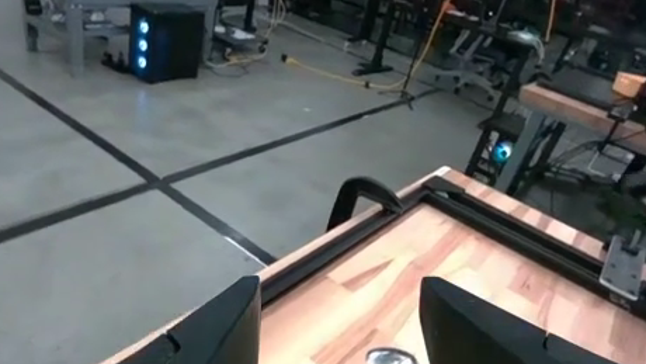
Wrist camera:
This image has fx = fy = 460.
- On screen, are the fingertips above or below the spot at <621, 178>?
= below
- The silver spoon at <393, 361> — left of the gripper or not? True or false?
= false
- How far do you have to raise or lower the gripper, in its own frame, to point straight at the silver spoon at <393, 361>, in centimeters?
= 23.6 down
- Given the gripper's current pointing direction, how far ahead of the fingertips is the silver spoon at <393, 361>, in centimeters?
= 28.4
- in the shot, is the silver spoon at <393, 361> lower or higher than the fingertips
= lower
